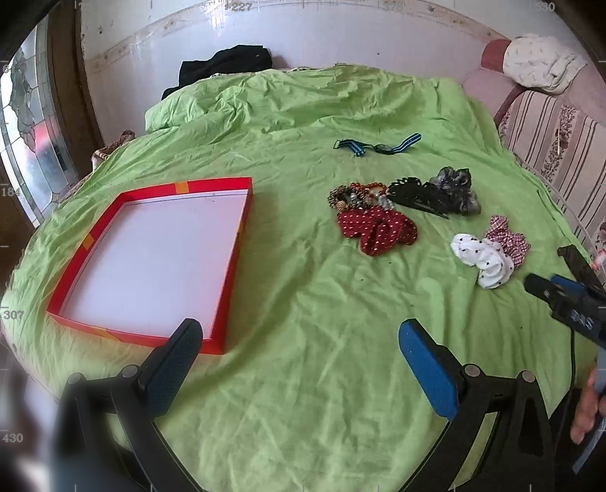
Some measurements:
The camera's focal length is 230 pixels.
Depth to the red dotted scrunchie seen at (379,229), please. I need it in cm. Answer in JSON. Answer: {"estimate_cm": 26.0}
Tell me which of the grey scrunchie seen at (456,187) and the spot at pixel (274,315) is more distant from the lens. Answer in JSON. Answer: {"estimate": "grey scrunchie seen at (456,187)"}
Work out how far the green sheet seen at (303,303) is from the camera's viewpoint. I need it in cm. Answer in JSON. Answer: {"estimate_cm": 21.8}
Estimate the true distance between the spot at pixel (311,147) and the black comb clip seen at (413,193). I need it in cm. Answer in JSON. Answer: {"estimate_cm": 26.0}
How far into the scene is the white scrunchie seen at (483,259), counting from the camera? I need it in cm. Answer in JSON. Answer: {"estimate_cm": 20.4}
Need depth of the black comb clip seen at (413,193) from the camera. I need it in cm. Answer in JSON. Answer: {"estimate_cm": 32.3}
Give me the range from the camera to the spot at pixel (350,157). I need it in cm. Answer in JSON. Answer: {"estimate_cm": 44.1}
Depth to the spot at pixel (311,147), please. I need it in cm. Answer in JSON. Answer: {"estimate_cm": 48.0}
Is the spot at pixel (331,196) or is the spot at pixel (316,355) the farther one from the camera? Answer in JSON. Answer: {"estimate": "spot at pixel (331,196)"}
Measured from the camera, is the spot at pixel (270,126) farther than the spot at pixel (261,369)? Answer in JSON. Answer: {"estimate": true}
